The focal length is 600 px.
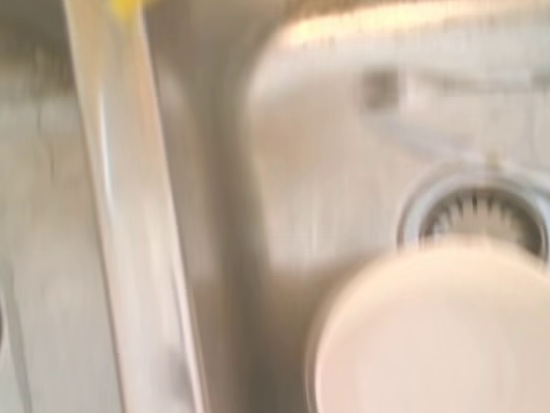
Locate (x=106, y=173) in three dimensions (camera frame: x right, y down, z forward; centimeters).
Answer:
(-6.4, -1.3, 22.9)

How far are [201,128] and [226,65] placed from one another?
0.046 meters

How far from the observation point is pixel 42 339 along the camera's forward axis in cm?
39.5

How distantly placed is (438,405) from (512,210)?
0.147 meters

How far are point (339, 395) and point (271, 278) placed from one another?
0.102 m

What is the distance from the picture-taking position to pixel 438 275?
0.326 meters

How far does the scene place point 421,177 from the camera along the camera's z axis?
0.406 meters

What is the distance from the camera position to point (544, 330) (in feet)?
1.051

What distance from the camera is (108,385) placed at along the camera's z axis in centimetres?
39.5

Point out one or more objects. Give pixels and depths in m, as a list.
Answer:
- drain [485, 220]: 0.406 m
- bowl [450, 353]: 0.335 m
- divider [136, 259]: 0.227 m

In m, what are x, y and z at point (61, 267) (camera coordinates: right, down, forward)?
(-0.141, 0.040, 0.398)

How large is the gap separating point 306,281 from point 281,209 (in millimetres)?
51

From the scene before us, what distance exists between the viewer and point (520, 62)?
1.352 feet

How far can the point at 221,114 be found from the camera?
0.405 meters

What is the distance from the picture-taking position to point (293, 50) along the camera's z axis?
1.343ft
